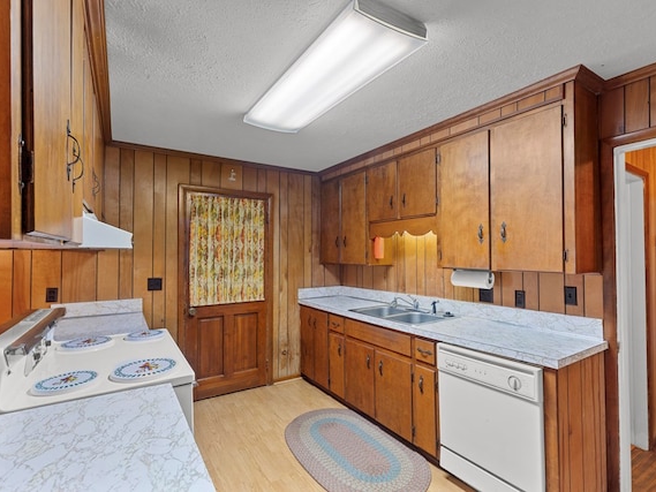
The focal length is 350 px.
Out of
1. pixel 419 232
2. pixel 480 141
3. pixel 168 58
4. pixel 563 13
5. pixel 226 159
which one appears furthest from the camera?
pixel 226 159

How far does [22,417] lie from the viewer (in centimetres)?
132

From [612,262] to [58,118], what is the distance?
8.26 ft

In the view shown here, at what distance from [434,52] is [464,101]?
0.65 metres

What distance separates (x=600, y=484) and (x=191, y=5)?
3082 millimetres

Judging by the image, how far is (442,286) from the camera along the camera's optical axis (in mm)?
2958

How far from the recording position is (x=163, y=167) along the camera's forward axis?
3.31 meters

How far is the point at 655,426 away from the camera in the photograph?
8.32 feet

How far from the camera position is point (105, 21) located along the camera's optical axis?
1.45m

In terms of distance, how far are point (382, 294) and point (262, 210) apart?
1.58m

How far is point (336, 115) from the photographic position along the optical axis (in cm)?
242

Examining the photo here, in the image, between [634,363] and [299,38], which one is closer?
[299,38]

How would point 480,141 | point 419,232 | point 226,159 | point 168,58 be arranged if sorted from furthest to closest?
point 226,159 > point 419,232 > point 480,141 > point 168,58

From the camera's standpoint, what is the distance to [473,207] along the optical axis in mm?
2333

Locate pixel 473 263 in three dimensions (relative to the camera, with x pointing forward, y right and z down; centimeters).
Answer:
(233, 99, 12)

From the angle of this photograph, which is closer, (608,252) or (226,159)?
(608,252)

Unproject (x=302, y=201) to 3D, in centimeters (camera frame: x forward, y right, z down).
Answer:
(408, -29, -53)

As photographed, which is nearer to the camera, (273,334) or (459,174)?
(459,174)

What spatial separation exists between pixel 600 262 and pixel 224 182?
319 centimetres

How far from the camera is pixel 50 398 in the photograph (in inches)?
57.9

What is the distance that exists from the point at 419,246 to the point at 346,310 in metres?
0.90

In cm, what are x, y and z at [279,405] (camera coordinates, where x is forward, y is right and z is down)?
(332, -46, 151)

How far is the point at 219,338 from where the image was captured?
11.7 ft
